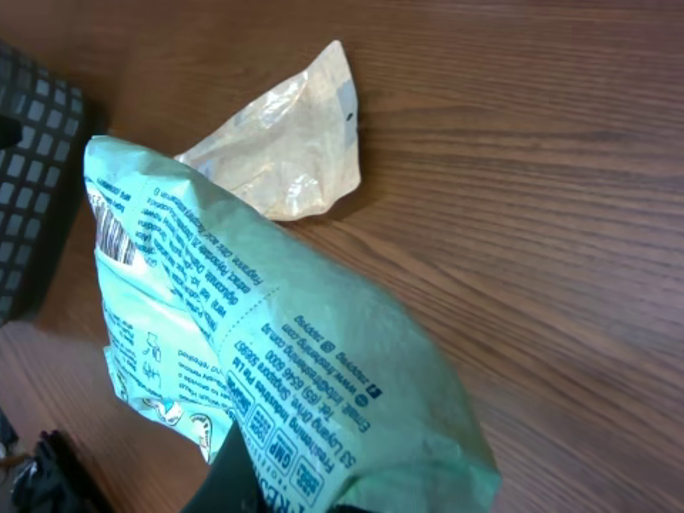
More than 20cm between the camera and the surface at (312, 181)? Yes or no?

yes

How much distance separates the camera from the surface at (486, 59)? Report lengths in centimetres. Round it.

36cm

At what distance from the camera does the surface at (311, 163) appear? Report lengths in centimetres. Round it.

39cm

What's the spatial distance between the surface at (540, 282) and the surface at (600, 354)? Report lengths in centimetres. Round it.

5cm

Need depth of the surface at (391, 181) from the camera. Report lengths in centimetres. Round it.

38cm

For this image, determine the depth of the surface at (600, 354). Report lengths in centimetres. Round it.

28cm

